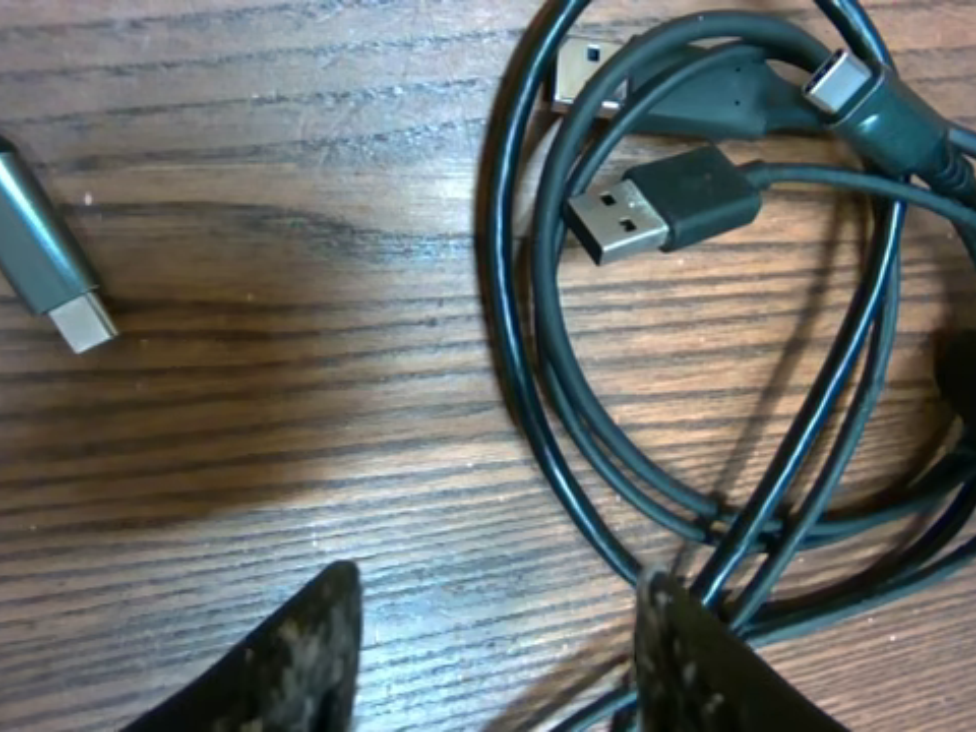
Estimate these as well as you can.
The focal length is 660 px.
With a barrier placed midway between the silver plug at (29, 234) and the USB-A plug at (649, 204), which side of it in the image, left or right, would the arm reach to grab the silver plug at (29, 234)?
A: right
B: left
B
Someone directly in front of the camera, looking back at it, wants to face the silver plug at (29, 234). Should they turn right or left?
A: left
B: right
B
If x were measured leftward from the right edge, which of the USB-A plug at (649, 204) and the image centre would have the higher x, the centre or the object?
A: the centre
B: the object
A
